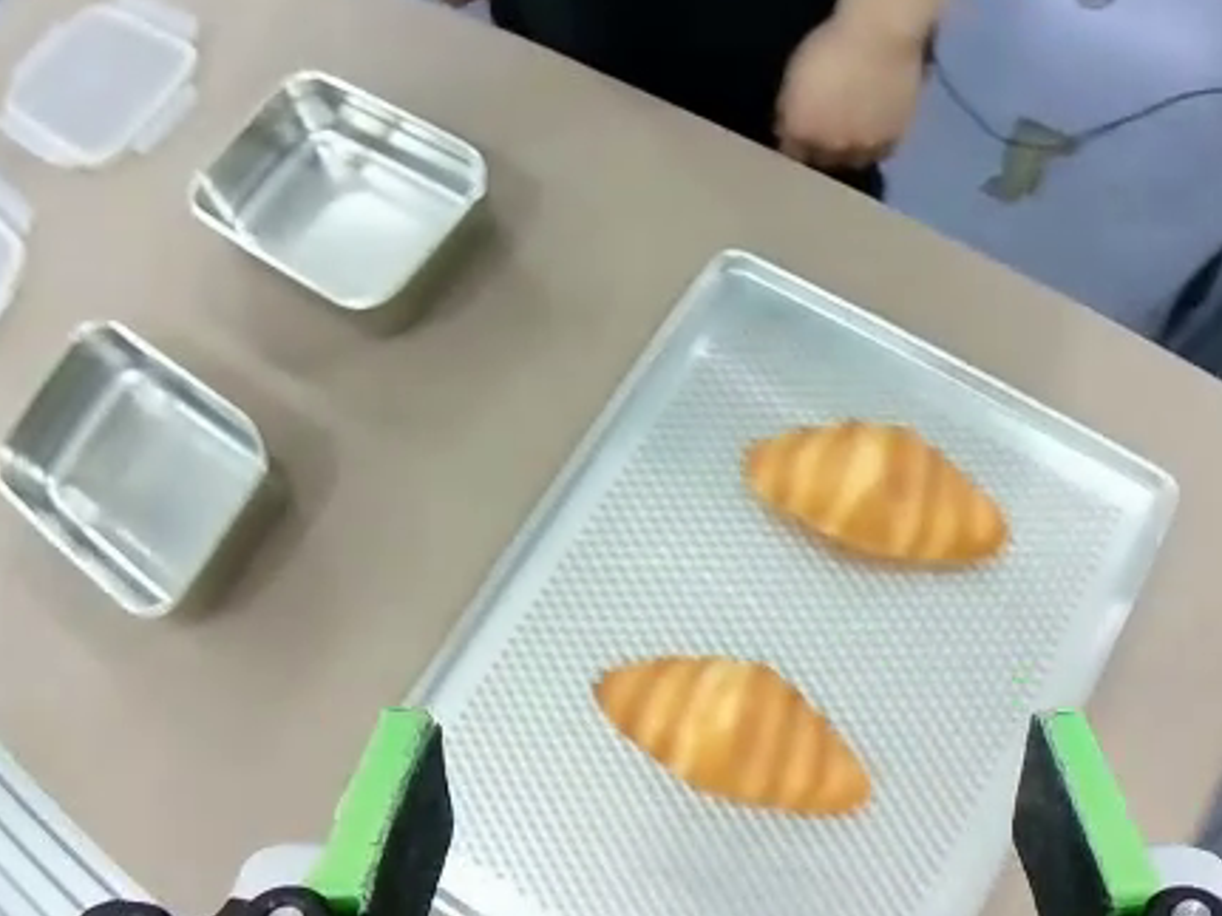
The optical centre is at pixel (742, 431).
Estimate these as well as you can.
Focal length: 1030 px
Tell me the coordinates of the croissant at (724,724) in the camera's frame of reference, where the axes are x right, y down, z forward, in millimetres.
Answer: [-9, 139, 474]
